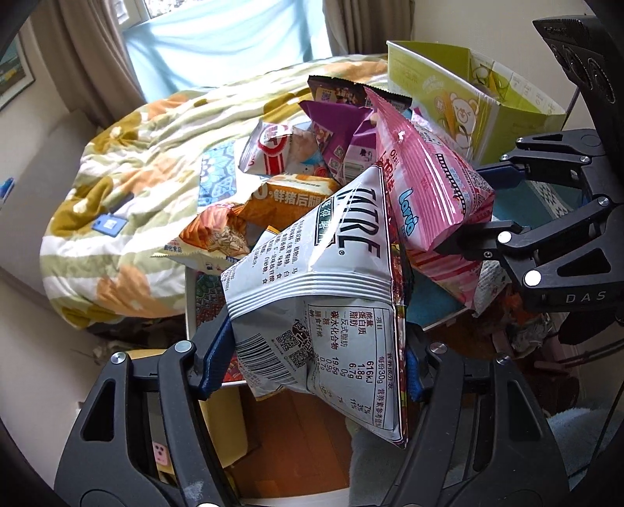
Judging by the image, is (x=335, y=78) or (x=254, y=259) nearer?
(x=254, y=259)

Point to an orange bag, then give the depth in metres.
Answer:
(288,195), 0.219 metres

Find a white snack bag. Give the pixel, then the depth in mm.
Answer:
(323, 288), 80 mm

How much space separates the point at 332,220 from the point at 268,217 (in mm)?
147

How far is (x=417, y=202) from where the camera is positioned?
0.313 ft

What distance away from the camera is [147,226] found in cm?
59.0

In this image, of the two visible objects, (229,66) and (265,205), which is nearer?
(265,205)

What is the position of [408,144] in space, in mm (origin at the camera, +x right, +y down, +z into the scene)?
(49, -47, 107)

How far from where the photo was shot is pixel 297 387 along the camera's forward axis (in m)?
0.092

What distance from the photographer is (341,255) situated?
0.085m

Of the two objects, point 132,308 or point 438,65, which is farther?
point 132,308

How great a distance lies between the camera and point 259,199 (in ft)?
0.745

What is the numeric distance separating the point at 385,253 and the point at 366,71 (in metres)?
1.072

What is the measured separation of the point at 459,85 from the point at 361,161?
0.201m

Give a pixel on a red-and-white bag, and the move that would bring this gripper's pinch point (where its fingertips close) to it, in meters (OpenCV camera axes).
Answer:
(269,151), offset (-0.049, -0.136, 0.134)

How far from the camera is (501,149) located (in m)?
0.231

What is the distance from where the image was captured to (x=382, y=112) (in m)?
0.127

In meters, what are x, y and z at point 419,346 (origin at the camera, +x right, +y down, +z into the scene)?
(0.039, 0.039, 0.075)

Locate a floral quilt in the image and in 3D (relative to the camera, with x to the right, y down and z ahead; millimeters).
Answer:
(128, 210), at (-590, -89, 604)

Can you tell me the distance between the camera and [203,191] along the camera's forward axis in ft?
1.111

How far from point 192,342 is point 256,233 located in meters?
0.173
